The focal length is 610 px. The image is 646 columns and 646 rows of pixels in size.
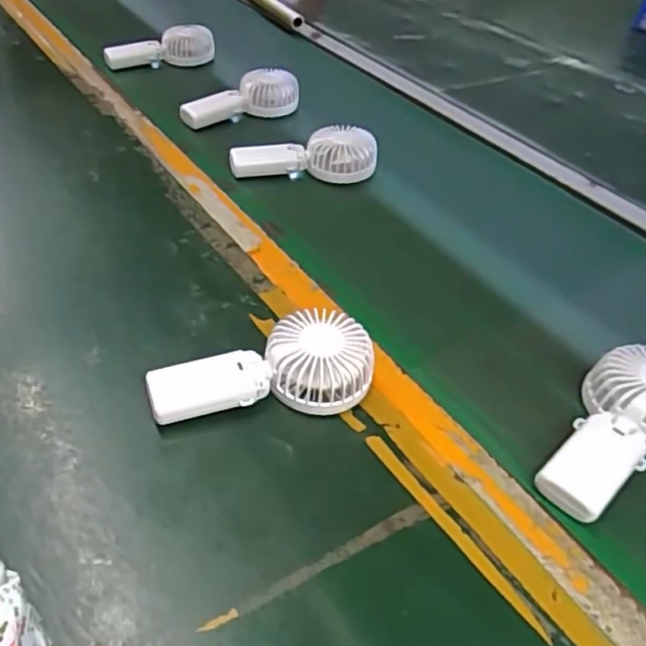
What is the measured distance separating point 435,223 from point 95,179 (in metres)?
0.41

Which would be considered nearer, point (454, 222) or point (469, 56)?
point (454, 222)

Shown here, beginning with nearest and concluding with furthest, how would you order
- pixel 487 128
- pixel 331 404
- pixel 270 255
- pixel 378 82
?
1. pixel 331 404
2. pixel 270 255
3. pixel 487 128
4. pixel 378 82

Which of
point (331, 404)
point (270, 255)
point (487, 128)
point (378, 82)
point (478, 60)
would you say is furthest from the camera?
point (478, 60)

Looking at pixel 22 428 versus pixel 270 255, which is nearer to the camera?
pixel 22 428

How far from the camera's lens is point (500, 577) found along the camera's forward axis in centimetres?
43.6

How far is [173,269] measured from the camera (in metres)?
0.60

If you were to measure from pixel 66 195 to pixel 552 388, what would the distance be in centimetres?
54.9

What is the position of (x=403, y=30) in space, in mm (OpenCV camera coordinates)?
(147, -568, 1207)

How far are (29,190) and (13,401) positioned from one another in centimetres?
34.1

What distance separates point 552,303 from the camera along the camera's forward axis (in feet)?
2.26

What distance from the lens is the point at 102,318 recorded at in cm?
53.7

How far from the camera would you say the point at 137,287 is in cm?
57.4

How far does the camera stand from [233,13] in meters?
1.17

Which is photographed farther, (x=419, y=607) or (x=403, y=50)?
(x=403, y=50)

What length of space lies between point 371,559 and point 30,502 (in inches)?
9.30

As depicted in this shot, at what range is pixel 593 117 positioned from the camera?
1.01m

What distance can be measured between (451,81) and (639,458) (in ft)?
2.44

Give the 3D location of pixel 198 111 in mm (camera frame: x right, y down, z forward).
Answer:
(-174, -296, 824)

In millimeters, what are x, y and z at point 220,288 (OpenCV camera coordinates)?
(-103, -35, 593)

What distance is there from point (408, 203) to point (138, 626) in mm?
564

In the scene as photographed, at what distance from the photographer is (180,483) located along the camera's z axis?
1.428ft

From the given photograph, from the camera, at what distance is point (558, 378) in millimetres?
585
